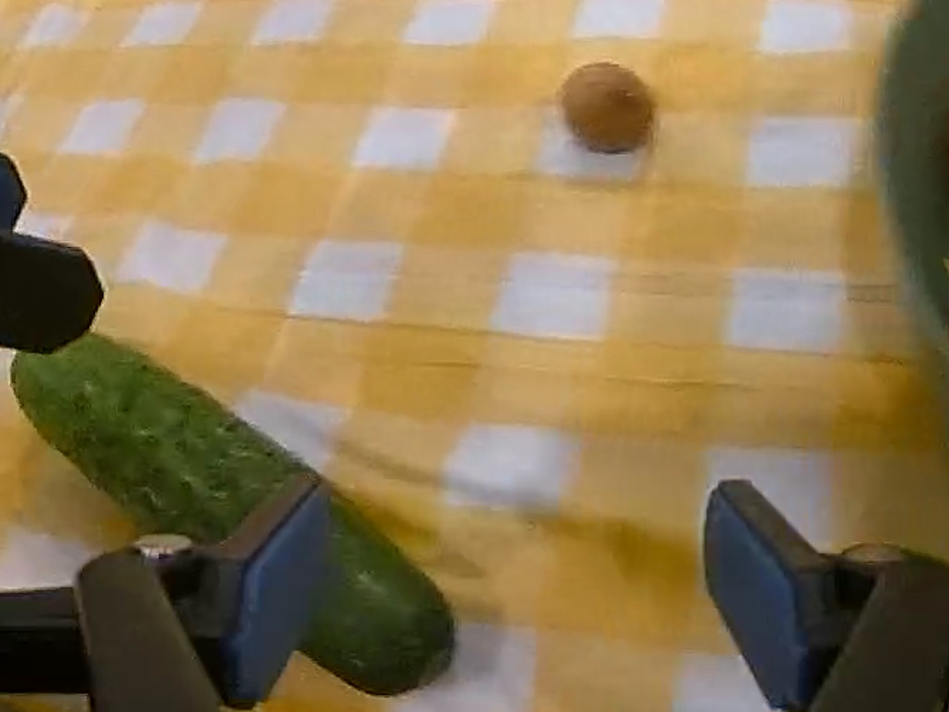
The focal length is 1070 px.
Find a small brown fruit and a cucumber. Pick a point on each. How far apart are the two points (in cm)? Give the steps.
Small brown fruit: at (610, 109), depth ≈ 30.8 cm
Cucumber: at (153, 443), depth ≈ 24.4 cm
Offset in the image plane ≈ 14.4 cm
Depth offset = 30.8 − 24.4 = 6.4 cm
Distance = √(offset in the image plane² + depth offset²) = √(14.4² + 6.4²) = 15.8 cm
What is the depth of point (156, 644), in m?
0.077
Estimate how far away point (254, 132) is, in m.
0.359
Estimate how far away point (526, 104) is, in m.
0.342
